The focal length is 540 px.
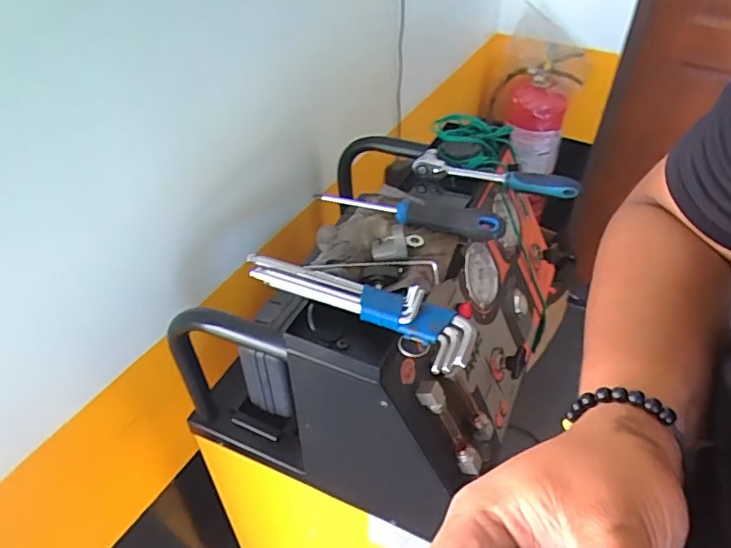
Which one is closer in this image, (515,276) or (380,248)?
(380,248)

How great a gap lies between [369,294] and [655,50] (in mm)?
1240

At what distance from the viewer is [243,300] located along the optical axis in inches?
29.59

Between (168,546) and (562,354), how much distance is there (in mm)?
1173

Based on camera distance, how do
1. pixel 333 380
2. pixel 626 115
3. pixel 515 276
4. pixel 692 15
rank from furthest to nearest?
pixel 626 115, pixel 692 15, pixel 515 276, pixel 333 380

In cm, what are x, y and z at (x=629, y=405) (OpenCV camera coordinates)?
(11.6, 5.8, 23.6)

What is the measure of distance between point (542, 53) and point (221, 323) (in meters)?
1.258

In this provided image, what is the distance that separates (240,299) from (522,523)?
605 millimetres

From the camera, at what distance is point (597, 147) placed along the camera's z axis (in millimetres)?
1481

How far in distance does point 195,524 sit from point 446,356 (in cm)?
84.3

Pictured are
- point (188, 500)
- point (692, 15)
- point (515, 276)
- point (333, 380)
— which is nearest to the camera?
point (333, 380)

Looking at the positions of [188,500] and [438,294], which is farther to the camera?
[188,500]

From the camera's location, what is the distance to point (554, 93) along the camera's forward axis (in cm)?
130.0

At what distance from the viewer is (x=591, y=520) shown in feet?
0.589

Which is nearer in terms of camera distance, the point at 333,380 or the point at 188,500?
the point at 333,380

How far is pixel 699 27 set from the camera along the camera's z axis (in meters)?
1.270

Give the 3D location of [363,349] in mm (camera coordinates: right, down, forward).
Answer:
(-2, 66, 466)

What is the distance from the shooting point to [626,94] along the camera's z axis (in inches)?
54.64

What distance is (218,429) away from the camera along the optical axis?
0.656m

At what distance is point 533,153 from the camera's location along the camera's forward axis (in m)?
1.363

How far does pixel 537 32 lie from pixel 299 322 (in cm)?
120.4

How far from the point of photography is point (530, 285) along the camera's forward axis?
2.376ft

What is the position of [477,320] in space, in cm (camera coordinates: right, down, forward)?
(12.4, 5.2, 59.6)
